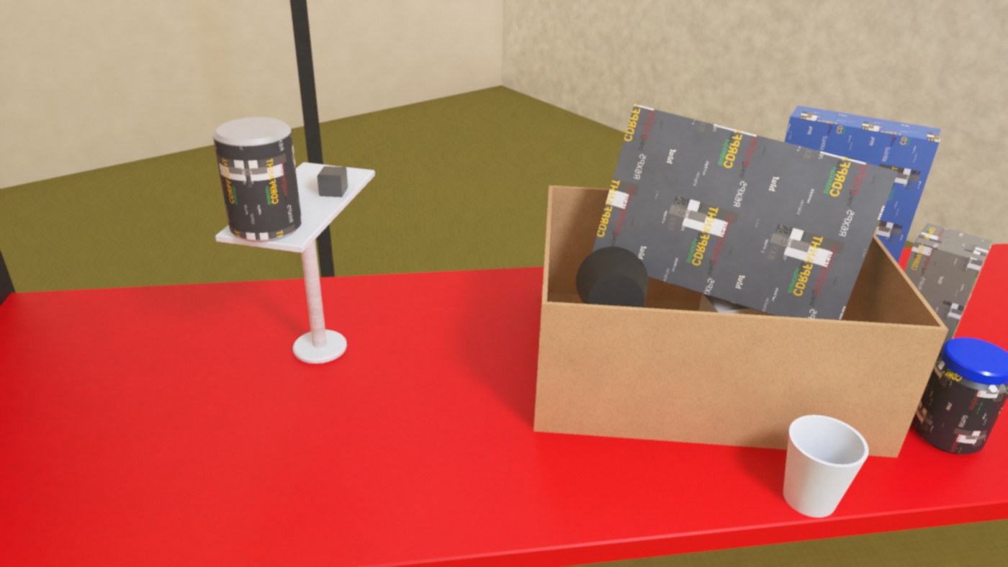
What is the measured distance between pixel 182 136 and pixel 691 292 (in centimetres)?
347.3

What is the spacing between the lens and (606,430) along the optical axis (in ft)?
2.751

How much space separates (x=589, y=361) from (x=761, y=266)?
0.869 feet

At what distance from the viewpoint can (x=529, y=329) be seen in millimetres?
1020

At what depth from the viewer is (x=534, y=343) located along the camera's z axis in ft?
3.257

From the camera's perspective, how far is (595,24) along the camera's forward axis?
13.965ft

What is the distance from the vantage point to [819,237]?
87.6 centimetres

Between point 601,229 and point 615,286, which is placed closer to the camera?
point 615,286

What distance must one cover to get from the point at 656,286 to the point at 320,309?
47.0cm

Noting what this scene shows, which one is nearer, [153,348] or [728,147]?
[728,147]

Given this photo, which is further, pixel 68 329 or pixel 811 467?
pixel 68 329

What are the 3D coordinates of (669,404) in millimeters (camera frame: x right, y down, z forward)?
(179, 130, 813)

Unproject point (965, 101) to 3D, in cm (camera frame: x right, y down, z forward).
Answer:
(178.3, -70.2, 290.4)

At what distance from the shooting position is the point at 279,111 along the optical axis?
4.144 metres

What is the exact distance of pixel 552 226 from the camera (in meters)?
1.042

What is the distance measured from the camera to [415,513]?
0.740 m

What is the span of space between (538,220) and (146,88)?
2.037 meters
